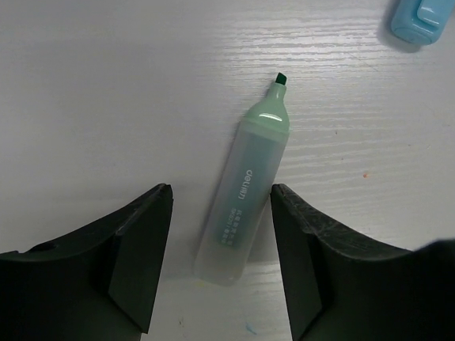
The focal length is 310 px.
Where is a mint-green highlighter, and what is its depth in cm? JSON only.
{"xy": [249, 183], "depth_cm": 14.4}
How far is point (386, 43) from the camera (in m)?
0.153
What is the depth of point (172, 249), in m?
0.152
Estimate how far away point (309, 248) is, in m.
0.078
